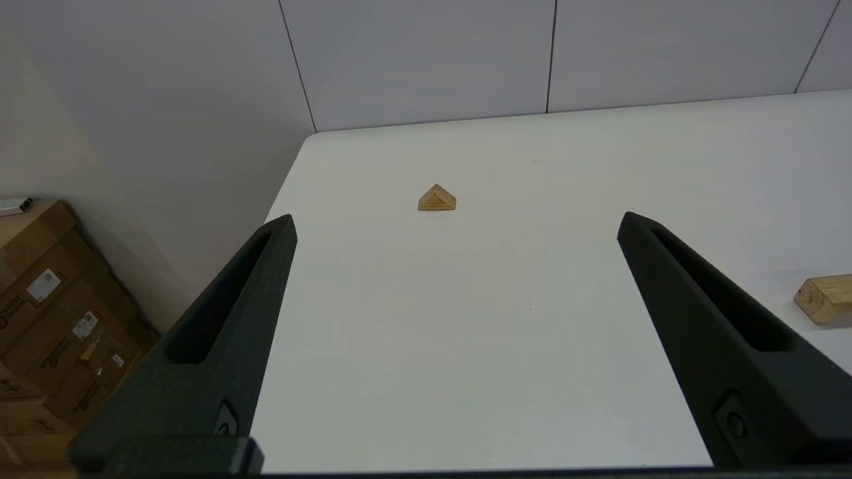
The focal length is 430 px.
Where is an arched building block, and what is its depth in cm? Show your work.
Location: (826, 300)
Opposite edges: (821, 276), (826, 325)
Size in pixels = sqrt((826 - 821)**2 + (325 - 276)**2) = 49 px
Actual size ~ 4.1 cm
Depth = focal length * actual size / size in pixels = 430 * 4.1 / 49 = 36.0 cm
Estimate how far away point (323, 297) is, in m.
0.441
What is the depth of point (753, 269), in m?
0.427
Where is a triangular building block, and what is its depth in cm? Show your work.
Location: (437, 198)
Opposite edges: (421, 197), (454, 197)
Size in pixels = 454 - 421 = 33 px
Actual size ~ 4.1 cm
Depth = focal length * actual size / size in pixels = 430 * 4.1 / 33 = 53.4 cm
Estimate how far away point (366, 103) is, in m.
0.715
